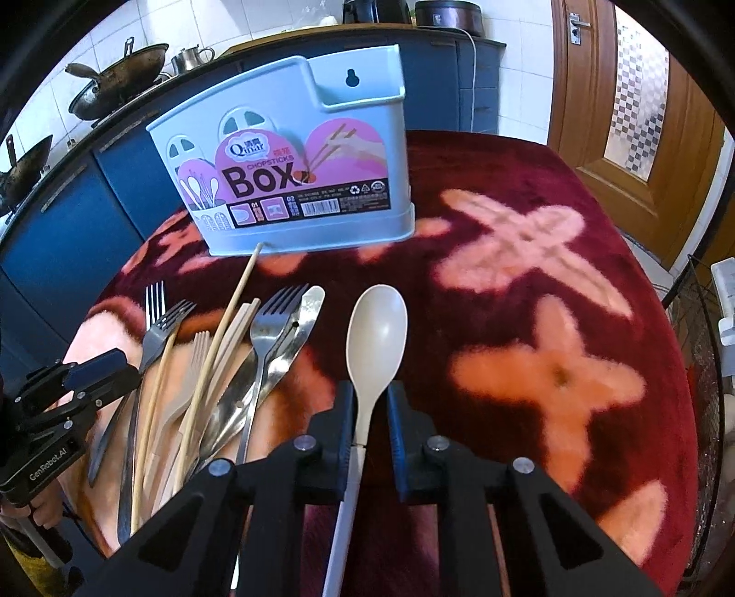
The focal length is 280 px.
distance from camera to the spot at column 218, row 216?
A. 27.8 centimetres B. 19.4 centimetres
B
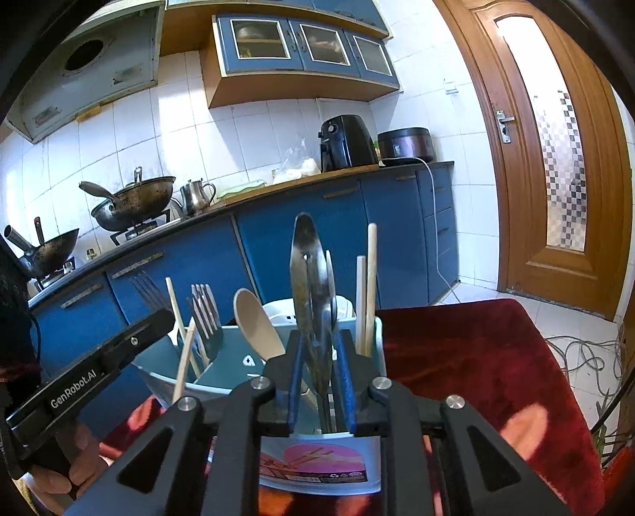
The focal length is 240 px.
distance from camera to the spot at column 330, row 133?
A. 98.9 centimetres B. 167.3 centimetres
A
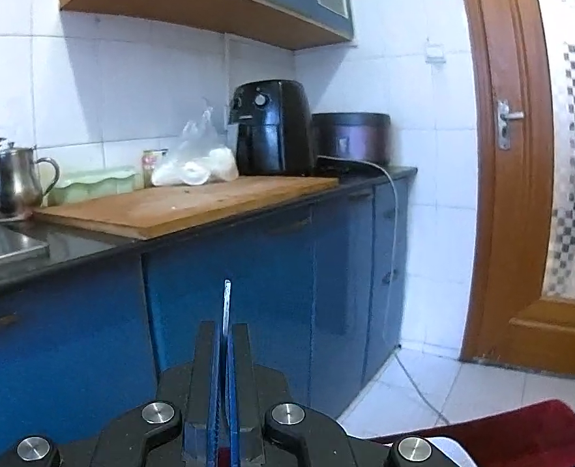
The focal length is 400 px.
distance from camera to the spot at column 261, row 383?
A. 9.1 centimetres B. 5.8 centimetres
A
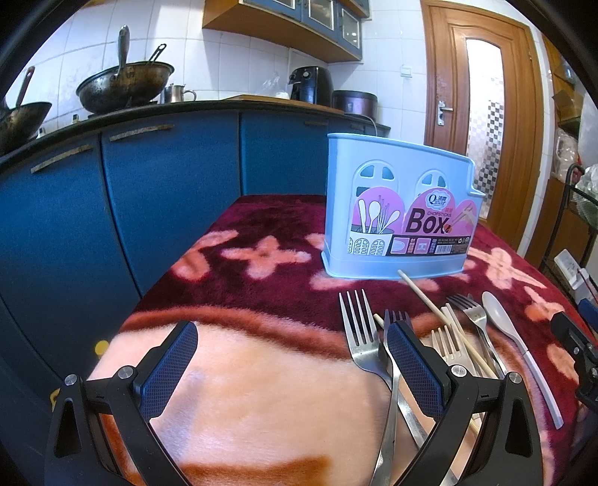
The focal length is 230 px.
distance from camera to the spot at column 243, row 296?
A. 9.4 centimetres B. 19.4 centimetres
B
